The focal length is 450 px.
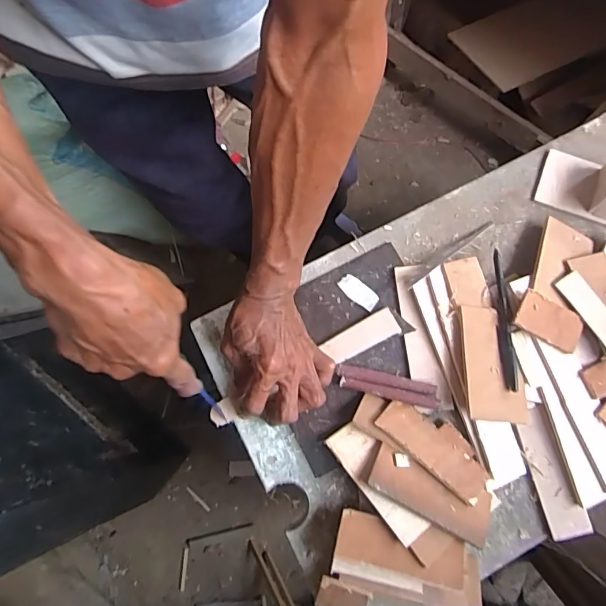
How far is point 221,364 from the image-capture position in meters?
0.477

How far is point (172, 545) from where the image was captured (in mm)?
938

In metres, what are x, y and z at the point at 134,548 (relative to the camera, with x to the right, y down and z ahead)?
(-0.332, 0.485, 0.937)

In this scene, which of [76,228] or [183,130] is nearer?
[76,228]

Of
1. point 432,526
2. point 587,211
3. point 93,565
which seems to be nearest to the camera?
point 432,526

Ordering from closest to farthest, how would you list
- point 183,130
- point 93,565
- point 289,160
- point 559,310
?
point 289,160, point 559,310, point 183,130, point 93,565

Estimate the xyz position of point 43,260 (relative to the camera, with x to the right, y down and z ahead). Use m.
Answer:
(-0.149, -0.025, 0.269)

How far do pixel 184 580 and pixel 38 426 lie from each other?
0.502 metres

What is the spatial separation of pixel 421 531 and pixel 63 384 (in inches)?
24.95

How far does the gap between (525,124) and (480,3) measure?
0.376 metres

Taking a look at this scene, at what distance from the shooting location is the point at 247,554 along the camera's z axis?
0.934 metres

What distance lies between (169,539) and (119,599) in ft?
0.415

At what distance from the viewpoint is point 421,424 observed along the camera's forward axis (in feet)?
1.441

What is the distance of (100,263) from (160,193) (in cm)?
39.5

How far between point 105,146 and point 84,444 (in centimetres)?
41.1

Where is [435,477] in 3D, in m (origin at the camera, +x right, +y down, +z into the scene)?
(0.123, 0.160, 0.417)

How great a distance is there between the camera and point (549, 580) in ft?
2.741

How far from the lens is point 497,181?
1.709 feet

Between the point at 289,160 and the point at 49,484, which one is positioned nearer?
the point at 289,160

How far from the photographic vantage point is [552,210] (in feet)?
1.653

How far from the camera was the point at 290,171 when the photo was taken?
0.316 m

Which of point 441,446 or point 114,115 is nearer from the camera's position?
point 441,446

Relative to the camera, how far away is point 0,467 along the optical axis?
0.487m
